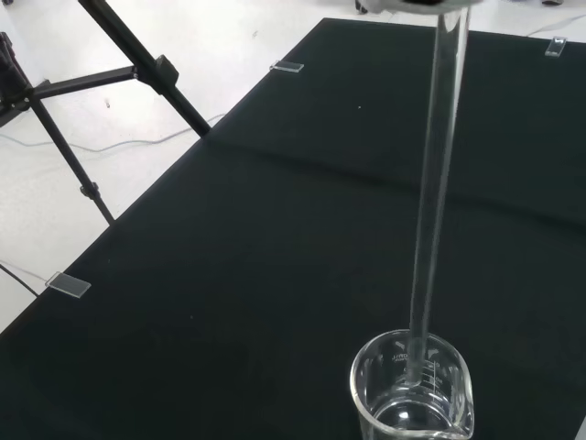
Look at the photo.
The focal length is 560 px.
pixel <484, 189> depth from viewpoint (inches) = 21.8
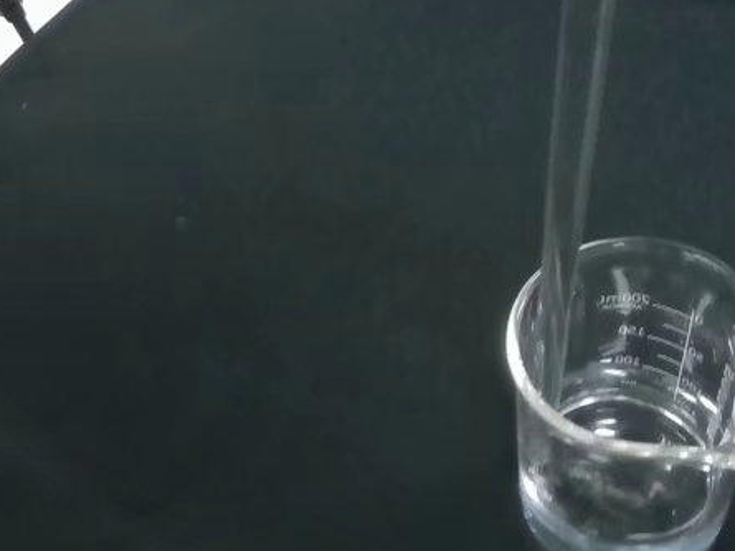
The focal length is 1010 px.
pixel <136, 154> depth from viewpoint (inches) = 18.4
